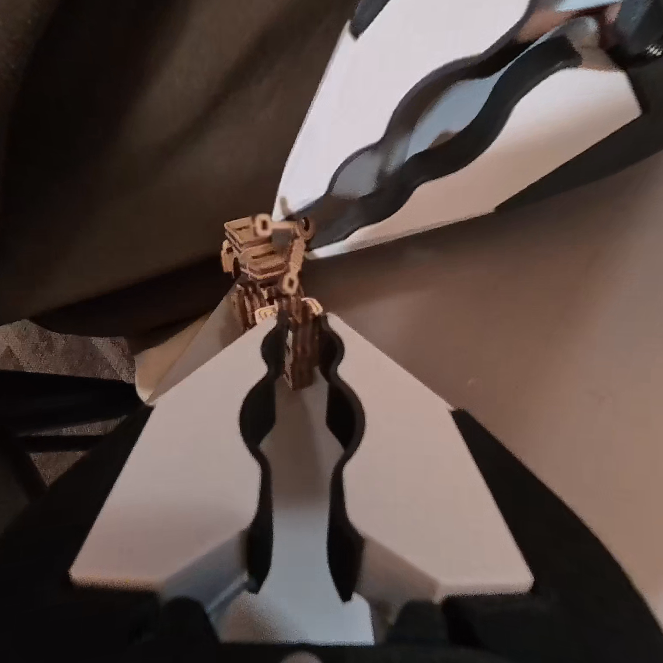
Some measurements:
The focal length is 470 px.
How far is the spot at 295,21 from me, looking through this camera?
206 millimetres
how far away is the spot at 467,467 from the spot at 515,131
94 millimetres
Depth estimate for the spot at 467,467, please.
81 millimetres
